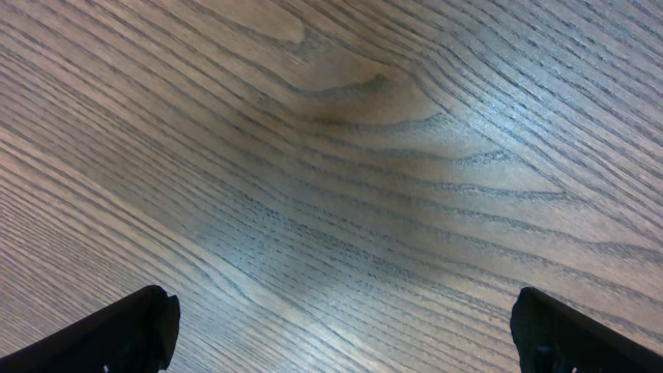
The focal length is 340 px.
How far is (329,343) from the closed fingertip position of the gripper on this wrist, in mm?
104

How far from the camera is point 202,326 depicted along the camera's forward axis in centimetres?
19.5

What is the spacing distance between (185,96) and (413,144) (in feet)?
0.356

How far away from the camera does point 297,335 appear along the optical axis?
18.7 centimetres

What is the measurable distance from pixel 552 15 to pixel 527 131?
0.045m

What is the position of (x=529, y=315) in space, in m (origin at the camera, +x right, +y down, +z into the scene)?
(0.051, 0.033, 0.086)

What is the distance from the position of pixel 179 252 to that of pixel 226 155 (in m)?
0.063

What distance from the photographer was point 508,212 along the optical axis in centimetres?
15.2

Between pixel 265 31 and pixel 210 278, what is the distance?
13.0 centimetres

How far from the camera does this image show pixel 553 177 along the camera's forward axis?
14.5 centimetres

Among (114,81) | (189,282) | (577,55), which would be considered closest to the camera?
(577,55)

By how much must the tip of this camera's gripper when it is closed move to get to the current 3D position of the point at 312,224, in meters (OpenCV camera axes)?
(-0.009, -0.015, 0.072)

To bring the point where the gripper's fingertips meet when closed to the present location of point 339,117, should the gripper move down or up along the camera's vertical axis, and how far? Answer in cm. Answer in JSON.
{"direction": "up", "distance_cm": 6.5}

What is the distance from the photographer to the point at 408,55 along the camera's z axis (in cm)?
14.0

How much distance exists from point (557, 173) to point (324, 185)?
10.3cm

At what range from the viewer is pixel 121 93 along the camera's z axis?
0.163 metres

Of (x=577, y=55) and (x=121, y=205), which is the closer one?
(x=577, y=55)

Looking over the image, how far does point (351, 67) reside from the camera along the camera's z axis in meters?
0.144

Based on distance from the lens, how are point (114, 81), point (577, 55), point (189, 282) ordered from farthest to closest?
point (189, 282), point (114, 81), point (577, 55)

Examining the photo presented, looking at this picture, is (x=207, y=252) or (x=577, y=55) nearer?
(x=577, y=55)

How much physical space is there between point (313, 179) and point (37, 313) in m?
0.202

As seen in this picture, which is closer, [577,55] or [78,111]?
[577,55]

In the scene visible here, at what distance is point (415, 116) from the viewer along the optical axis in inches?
5.76

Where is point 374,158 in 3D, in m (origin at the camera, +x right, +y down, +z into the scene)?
(0.019, -0.013, 0.154)

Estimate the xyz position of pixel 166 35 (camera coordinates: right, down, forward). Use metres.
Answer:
(-0.076, -0.069, 0.152)

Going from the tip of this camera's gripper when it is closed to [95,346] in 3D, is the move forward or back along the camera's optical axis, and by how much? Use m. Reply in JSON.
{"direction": "back", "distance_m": 0.028}

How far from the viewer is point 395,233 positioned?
16.2 cm
